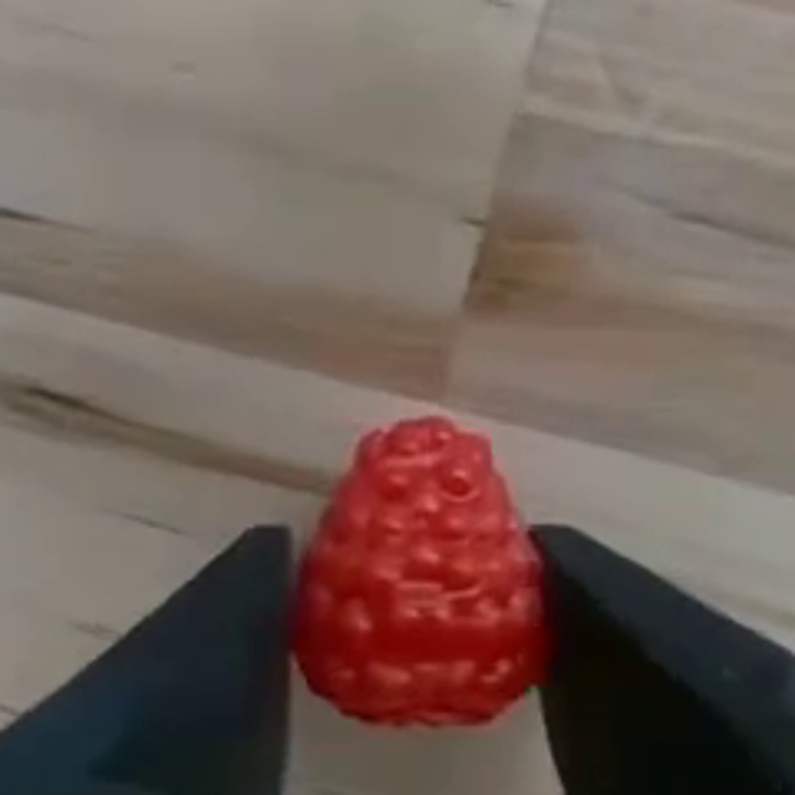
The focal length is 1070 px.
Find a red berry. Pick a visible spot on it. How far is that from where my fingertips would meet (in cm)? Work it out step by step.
Where the fingertips would meet: at (431, 567), depth ≈ 10.9 cm
Red berry: at (413, 575), depth ≈ 8.8 cm
Forward = object depth - fingertip depth = 8.8 - 10.9 = -2.1 cm
Right of the fingertips ≈ -0.3 cm
Down from the fingertips ≈ -0.3 cm
Straight-line distance = sqrt(forward^2 + right^2 + down^2) = sqrt((-2.1)^2 + (-0.3)^2 + (-0.3)^2) = 2.1 cm
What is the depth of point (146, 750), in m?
0.062
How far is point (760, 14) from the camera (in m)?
0.096
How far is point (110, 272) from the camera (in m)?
0.106
